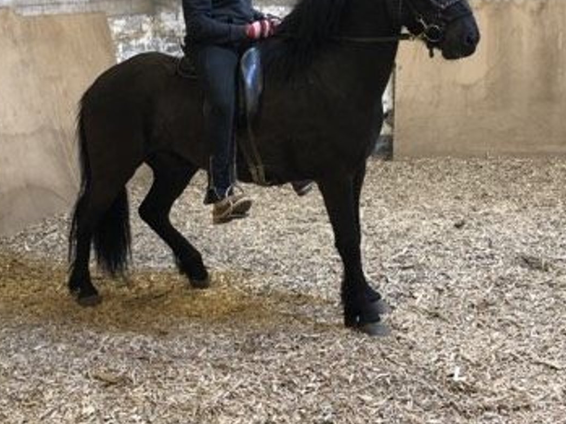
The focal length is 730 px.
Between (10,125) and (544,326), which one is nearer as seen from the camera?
(544,326)

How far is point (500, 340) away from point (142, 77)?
1999 mm

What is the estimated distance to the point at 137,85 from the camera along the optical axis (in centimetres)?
346

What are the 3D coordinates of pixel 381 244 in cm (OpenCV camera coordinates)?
(58, 19, 434)

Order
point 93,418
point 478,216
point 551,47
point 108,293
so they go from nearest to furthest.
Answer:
point 93,418, point 108,293, point 478,216, point 551,47

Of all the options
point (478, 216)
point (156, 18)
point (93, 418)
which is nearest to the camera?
point (93, 418)

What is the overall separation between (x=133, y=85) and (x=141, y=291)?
1066 mm

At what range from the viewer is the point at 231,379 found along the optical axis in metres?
2.82

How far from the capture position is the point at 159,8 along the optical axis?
7203mm

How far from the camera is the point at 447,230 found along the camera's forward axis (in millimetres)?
4572

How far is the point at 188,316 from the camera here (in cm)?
346

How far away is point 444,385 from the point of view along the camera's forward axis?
2740mm

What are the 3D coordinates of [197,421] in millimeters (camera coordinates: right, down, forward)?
(-293, 711, 2575)

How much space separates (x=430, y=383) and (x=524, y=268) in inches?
54.4

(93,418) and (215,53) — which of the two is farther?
(215,53)

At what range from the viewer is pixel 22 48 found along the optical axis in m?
5.10

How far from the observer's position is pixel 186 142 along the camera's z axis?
3.37 meters

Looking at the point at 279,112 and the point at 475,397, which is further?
the point at 279,112

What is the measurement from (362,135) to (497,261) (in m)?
1.37

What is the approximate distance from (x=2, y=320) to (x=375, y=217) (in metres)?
2.43

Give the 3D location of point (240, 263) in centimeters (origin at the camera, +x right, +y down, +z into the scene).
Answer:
(-24, 28, 411)

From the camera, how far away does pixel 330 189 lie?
3.17 m

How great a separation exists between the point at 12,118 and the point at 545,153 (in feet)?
14.0
